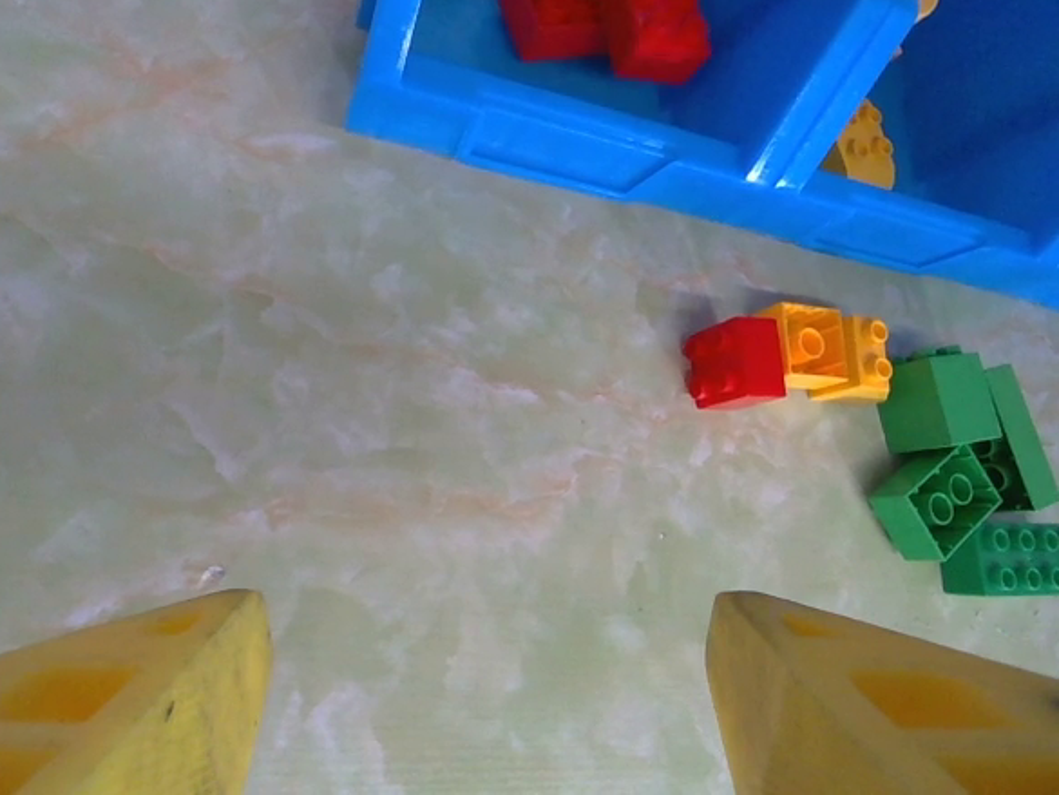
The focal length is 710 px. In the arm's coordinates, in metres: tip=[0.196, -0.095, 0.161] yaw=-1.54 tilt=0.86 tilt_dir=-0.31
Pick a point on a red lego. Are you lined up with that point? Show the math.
Red lego: at (735, 355)
Where the gripper would land if it went straight down: (324, 572)
Offset right in the image ≈ 0.146 m
Offset up in the image ≈ 0.081 m
Image right, in the arm's axes = (cos(yaw), sin(yaw)) = (cos(-1.54), sin(-1.54)) = (0.031, -1.000)
Image up, in the arm's axes = (-sin(yaw), cos(yaw)) = (1.000, 0.031)
Move = offset right × image right + offset up × image up = 0.146 × (0.031, -1.000) + 0.081 × (1.000, 0.031) = (0.086, -0.143) m
Goal = tip + move = (0.196, -0.095) + (0.086, -0.143) = (0.282, -0.238) m
Length of the move = √(0.086² + (-0.143)²) = 0.167 m
Lined up (within 0.02 m)? 0.167 ≥ 0.02, so no
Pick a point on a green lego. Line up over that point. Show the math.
Green lego: at (936, 500)
Where the gripper would land if it went straight down: (324, 572)
Offset right in the image ≈ 0.256 m
Offset up in the image ≈ 0.031 m
Image right, in the arm's axes = (cos(yaw), sin(yaw)) = (cos(-1.54), sin(-1.54)) = (0.031, -1.000)
Image up, in the arm's axes = (-sin(yaw), cos(yaw)) = (1.000, 0.031)
Move = offset right × image right + offset up × image up = 0.256 × (0.031, -1.000) + 0.031 × (1.000, 0.031) = (0.039, -0.255) m
Goal = tip + move = (0.196, -0.095) + (0.039, -0.255) = (0.235, -0.350) m
Length of the move = √(0.039² + (-0.255)²) = 0.258 m
Already lined up (within 0.02 m)? 0.258 ≥ 0.02, so no
